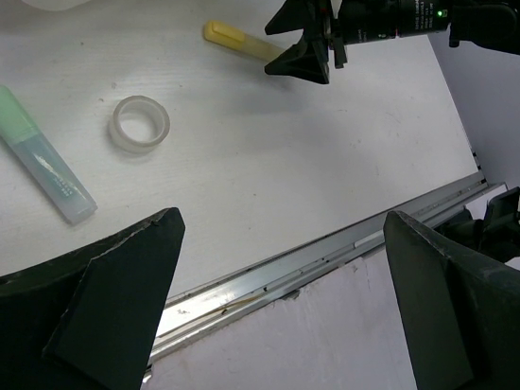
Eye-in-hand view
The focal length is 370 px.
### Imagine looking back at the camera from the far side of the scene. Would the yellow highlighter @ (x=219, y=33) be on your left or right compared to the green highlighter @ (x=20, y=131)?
left

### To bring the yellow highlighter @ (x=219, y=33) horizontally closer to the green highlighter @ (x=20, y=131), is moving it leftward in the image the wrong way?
no

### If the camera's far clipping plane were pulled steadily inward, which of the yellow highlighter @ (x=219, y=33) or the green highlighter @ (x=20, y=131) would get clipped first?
the yellow highlighter

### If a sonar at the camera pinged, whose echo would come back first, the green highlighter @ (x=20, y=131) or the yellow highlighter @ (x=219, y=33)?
the green highlighter

